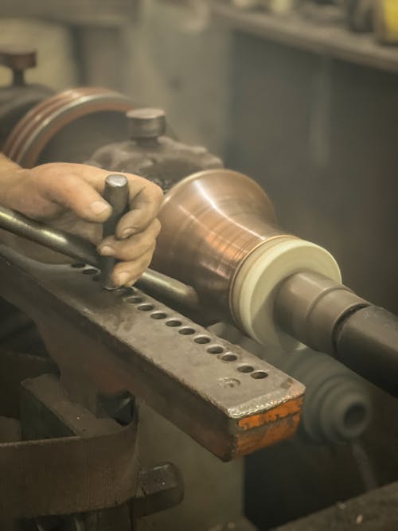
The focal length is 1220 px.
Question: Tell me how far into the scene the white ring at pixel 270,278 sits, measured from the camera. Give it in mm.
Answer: 994 mm

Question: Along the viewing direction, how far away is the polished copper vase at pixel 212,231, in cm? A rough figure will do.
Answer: 106 cm

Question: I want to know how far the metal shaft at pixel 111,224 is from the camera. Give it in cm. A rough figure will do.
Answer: 97 cm

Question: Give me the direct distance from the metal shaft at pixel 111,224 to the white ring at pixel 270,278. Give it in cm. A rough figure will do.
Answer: 14 cm

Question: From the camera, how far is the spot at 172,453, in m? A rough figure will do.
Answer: 1.36 m

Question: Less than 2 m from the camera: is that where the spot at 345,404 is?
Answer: yes

